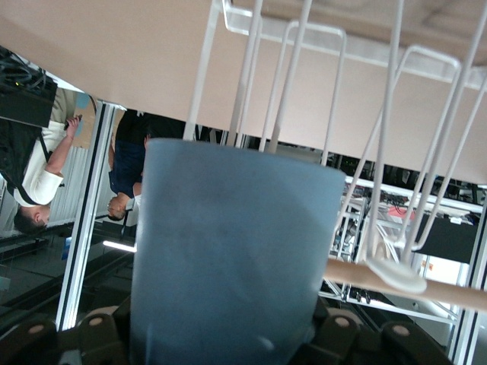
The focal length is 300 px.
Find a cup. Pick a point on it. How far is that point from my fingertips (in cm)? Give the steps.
Where the fingertips would meet: pixel (227, 297), depth: about 16.4 cm
Cup: pixel (236, 252), depth: about 8.9 cm
Ahead = object depth - fingertip depth = 8.9 - 16.4 = -7.5 cm
Right of the fingertips: about 0.7 cm
Down from the fingertips: about -4.2 cm
Distance = sqrt(ahead^2 + right^2 + down^2) = sqrt((-7.5)^2 + 0.7^2 + (-4.2)^2) = 8.6 cm
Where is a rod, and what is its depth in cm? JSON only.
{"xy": [448, 293], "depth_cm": 15.3}
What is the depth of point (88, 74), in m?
0.556
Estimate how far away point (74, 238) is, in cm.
81.6
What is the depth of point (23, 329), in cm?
10.0
